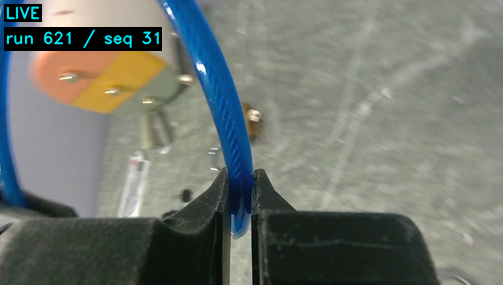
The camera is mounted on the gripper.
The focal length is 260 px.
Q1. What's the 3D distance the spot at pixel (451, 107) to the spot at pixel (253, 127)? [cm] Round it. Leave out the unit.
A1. 28

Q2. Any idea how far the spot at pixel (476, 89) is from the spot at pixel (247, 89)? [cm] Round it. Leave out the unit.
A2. 33

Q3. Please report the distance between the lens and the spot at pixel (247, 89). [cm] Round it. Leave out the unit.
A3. 48

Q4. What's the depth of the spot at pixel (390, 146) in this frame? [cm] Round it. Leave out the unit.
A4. 33

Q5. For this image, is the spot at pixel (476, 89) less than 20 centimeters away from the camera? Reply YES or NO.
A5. NO

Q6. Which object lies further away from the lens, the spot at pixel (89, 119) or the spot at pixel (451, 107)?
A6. spot at pixel (89, 119)

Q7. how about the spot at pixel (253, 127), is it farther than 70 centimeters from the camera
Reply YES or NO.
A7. NO

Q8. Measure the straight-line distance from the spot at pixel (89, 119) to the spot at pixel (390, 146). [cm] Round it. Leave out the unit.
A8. 80

